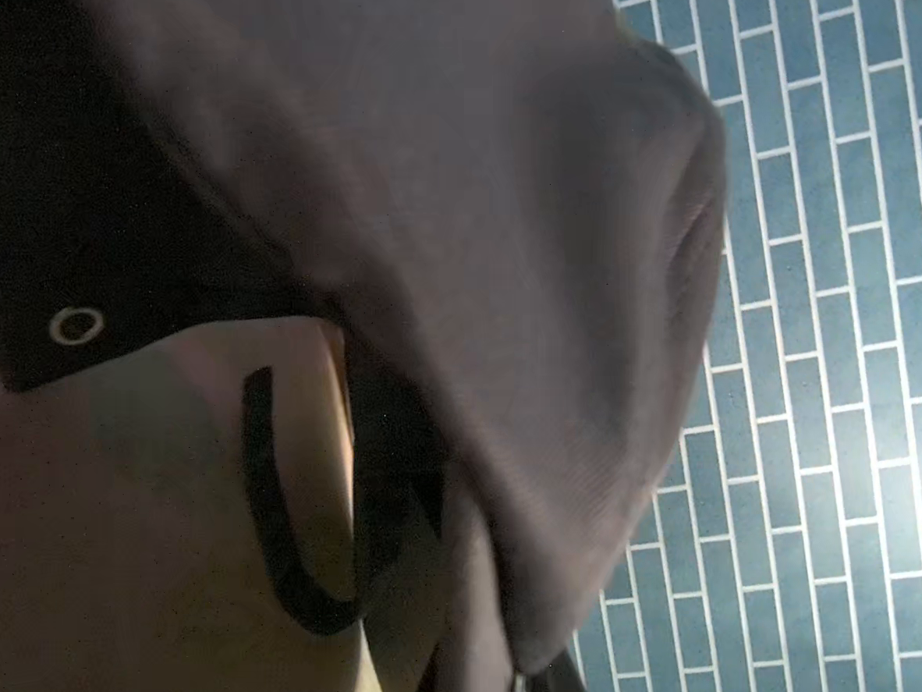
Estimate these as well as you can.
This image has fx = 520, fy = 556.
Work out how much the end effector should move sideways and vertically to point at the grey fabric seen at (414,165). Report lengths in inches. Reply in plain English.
Jog 0.4 in to the left and 3.0 in up.
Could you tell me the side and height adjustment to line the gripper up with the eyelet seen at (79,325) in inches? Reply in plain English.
Adjust 2.7 in to the left and 2.0 in up.
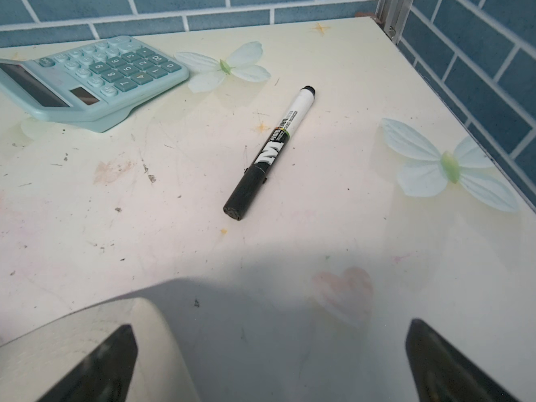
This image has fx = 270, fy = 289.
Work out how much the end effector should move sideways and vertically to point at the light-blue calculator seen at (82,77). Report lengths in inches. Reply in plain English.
Jog 6.9 in to the left and 2.1 in up.
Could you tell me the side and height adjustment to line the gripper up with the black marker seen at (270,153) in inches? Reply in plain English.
Adjust 0.1 in to the right and 0.2 in up.
